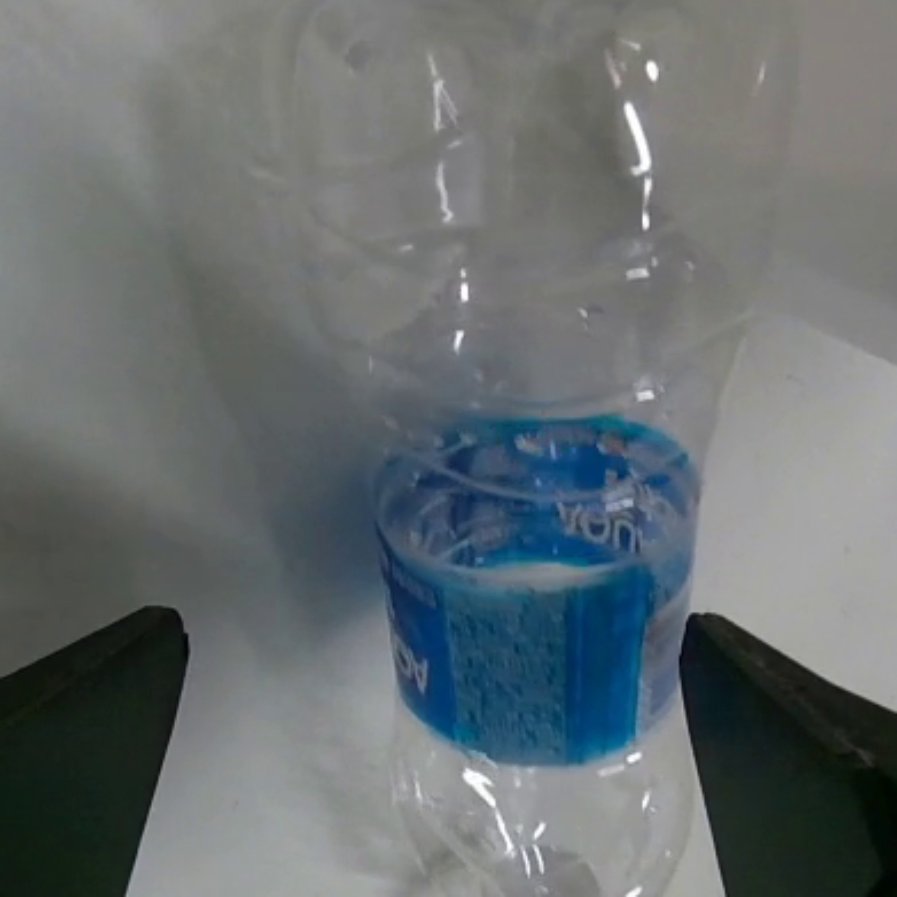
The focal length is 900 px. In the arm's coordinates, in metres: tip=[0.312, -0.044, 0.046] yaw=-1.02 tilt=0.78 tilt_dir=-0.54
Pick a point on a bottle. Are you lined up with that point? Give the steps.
Bottle: at (531, 154)
Going straight down, the gripper lands at: (427, 630)
Error right in the picture: about 0.055 m
Error up in the picture: about 0.064 m
Picture right, in the arm's axes = (cos(yaw), sin(yaw)) = (cos(-1.02), sin(-1.02)) = (0.523, -0.852)
Picture up, in the arm's axes = (-sin(yaw), cos(yaw)) = (0.852, 0.523)
Move = error right * picture right + error up * picture up = 0.055 * (0.523, -0.852) + 0.064 * (0.852, 0.523) = (0.083, -0.013) m
Goal = tip + move = (0.312, -0.044) + (0.083, -0.013) = (0.395, -0.057) m
Distance to move = sqrt(0.083^2 + (-0.013)^2) = 0.084 m
Lined up (within 0.02 m)? 0.084 >= 0.02, so no
